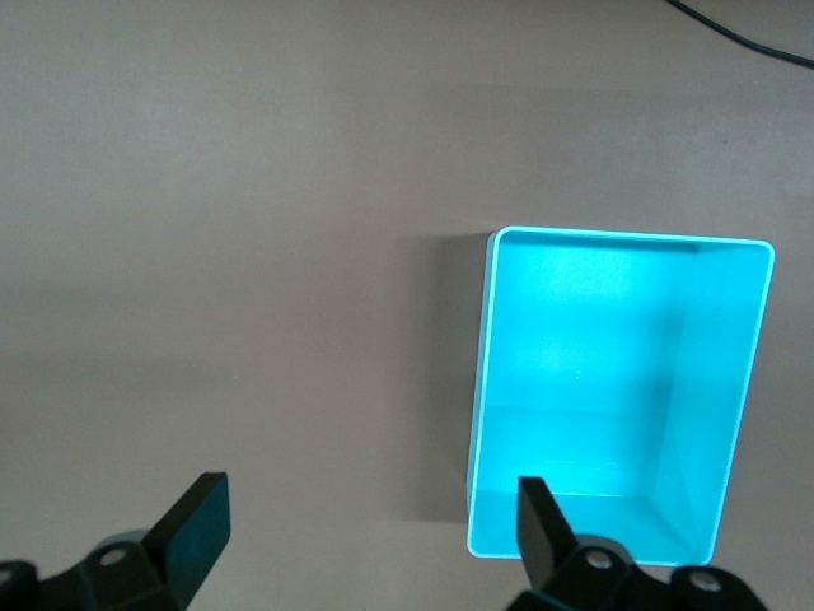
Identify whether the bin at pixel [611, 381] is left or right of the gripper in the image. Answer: right
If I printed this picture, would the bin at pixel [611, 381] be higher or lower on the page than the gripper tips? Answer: higher
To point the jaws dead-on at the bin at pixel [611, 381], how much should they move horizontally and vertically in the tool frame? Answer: right: 22.7 cm, down: 5.9 cm
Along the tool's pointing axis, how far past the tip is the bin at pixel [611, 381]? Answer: 34.9 cm
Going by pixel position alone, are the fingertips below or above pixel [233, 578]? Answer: above
